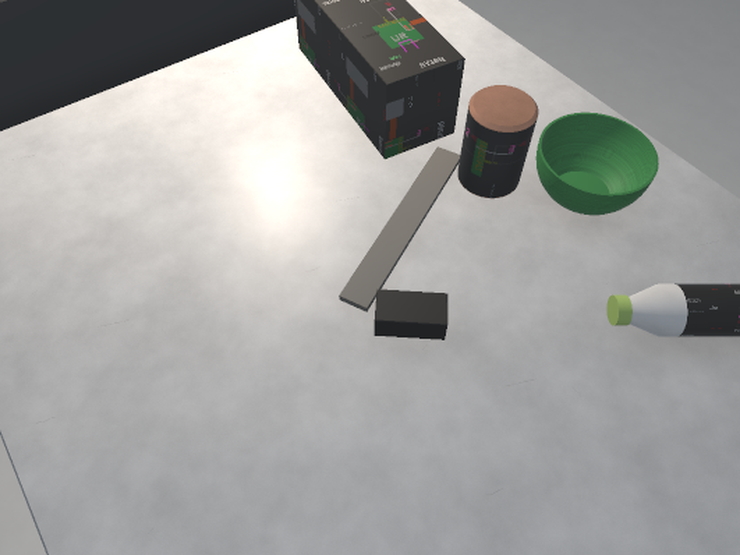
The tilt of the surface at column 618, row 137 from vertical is 11 deg.
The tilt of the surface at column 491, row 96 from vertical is 90 deg.
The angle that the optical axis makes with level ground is 55 deg.
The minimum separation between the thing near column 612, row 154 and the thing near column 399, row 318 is 172 mm.
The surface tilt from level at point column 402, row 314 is 2 deg.
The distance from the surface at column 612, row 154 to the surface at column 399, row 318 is 342 mm.
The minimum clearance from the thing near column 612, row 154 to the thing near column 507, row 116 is 9 mm.
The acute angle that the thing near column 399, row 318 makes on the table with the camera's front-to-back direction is 86 deg.
